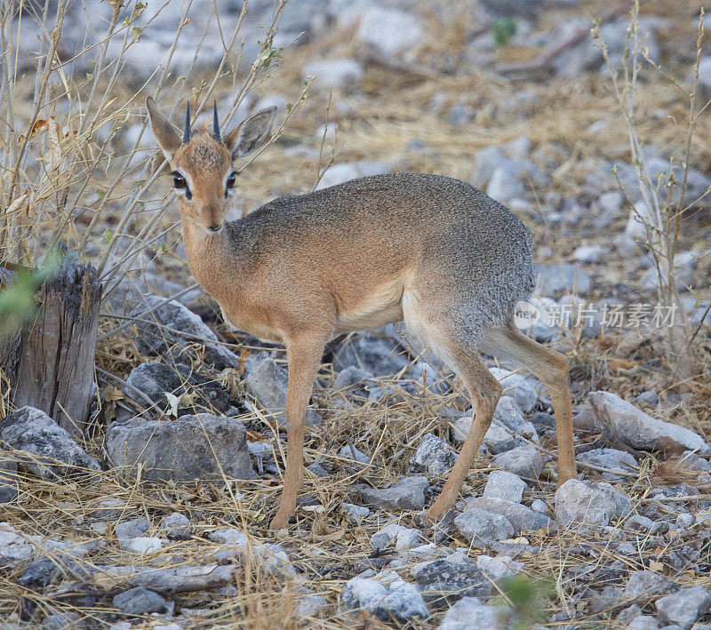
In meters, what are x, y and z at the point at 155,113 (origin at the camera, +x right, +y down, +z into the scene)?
(-1.04, -1.05, 8.71)

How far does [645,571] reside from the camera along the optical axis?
7285 mm

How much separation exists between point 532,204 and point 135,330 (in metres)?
7.71

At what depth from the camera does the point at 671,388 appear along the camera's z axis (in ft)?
38.5

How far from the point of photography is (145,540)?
7.72 meters

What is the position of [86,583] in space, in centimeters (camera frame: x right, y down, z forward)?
(-109, 109, 679)

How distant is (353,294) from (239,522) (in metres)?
1.52

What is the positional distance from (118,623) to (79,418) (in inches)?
128

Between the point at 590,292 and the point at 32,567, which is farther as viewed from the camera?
the point at 590,292

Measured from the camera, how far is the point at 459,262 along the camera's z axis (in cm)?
893

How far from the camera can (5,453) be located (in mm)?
8484

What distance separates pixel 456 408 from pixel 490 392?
2.29 meters

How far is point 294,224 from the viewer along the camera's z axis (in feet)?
31.1

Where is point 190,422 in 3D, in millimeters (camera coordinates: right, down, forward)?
(-896, 584, 9117)

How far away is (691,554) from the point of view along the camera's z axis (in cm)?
782

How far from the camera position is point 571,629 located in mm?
6574

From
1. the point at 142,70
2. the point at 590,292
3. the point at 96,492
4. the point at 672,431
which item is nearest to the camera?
the point at 96,492

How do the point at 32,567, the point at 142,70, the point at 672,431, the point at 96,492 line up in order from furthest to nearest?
1. the point at 142,70
2. the point at 672,431
3. the point at 96,492
4. the point at 32,567

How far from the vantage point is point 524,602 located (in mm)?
4262

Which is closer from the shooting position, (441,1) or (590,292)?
(590,292)

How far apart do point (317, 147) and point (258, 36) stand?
6.50 meters

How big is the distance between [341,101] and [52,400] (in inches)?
547

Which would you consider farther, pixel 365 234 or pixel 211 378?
pixel 211 378
